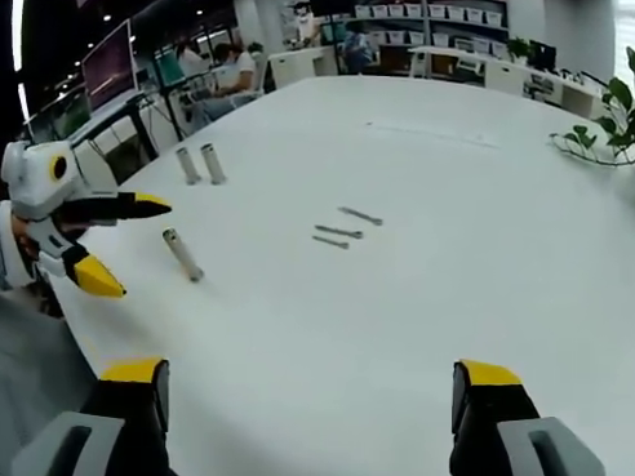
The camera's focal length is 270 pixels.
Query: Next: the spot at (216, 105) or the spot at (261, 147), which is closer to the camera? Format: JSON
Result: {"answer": "spot at (261, 147)"}
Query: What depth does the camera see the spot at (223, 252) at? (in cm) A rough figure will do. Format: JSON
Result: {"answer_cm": 29}
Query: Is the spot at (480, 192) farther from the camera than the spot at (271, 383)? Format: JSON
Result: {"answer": true}
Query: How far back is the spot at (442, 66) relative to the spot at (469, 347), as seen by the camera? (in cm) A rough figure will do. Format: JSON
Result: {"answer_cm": 342}
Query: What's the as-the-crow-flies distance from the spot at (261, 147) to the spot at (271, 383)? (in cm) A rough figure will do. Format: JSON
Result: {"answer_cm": 43}
